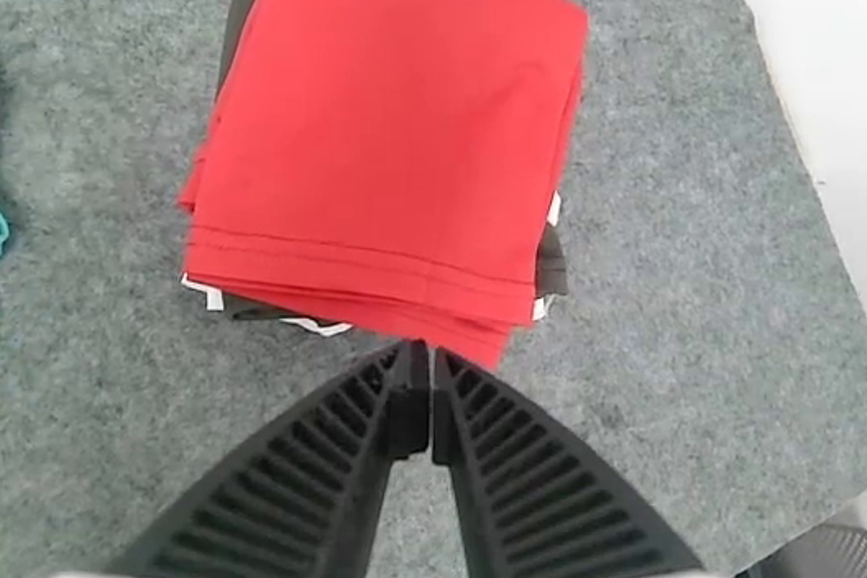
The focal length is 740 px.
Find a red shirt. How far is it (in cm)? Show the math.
Position in the image: (393, 160)
Endpoints: (227, 73), (564, 166)
Apparent size = √((564 − 227)² + (166 − 73)²) = 350 px
Physical size ≈ 14.8 cm
Depth = focal length × physical size ÷ apparent size = 740 × 14.8 ÷ 350 = 31.3 cm
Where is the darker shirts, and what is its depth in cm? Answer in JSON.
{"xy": [245, 30], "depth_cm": 29.2}
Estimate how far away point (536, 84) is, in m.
0.33
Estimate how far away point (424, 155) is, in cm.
30.1
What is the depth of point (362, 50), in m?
0.30
